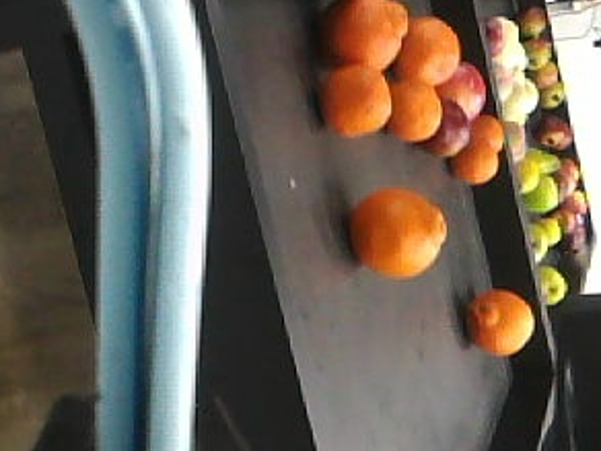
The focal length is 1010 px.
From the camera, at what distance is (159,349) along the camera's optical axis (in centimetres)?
8.6

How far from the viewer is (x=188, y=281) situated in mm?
87

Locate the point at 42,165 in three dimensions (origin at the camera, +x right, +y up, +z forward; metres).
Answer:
(-0.191, 0.044, 0.736)

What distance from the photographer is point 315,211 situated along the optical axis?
35.31 inches

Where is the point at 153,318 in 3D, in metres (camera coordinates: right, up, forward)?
(-0.012, -0.008, 0.086)

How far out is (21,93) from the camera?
28.67 inches

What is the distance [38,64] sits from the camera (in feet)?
2.34

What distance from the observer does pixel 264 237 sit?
29.42 inches

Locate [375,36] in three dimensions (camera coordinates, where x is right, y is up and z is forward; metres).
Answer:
(0.069, 0.176, 0.960)

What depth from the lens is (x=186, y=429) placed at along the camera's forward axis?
9.1cm

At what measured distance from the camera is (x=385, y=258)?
0.94 meters

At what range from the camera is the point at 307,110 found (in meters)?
0.93
